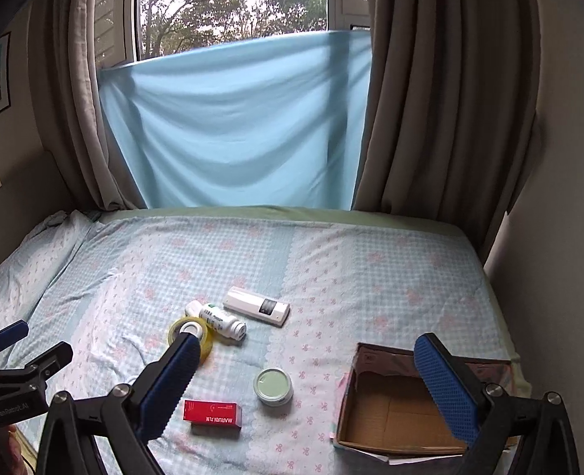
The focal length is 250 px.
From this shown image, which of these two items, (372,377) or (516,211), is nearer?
(372,377)

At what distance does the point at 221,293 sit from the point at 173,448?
0.393m

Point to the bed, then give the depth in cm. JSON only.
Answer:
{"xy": [347, 270], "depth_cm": 64.0}

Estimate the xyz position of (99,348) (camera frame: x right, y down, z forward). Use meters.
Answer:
(-0.515, 0.270, 0.474)

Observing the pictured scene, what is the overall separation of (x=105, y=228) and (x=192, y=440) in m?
0.908

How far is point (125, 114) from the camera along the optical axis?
0.929 m

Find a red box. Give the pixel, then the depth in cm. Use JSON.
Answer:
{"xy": [213, 414], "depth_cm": 35.1}

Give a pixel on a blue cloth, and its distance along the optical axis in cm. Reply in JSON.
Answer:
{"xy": [240, 126], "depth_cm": 94.7}

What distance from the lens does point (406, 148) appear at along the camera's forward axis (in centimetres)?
69.7

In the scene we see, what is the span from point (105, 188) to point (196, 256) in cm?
67.3

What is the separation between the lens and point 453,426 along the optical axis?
5.9cm

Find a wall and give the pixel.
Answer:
(574, 229)

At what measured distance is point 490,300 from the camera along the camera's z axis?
50.6cm

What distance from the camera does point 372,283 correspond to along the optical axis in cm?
59.9

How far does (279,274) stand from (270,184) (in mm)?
552

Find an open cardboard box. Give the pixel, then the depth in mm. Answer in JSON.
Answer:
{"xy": [413, 407], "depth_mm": 355}

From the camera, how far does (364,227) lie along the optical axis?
759 mm

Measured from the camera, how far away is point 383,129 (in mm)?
680

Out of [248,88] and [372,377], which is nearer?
[372,377]

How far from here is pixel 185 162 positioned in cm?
107.9

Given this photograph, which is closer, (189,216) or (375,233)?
(375,233)

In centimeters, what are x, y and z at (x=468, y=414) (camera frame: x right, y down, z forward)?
(5.9, 5.8, 5.3)

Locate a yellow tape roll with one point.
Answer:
[190, 332]
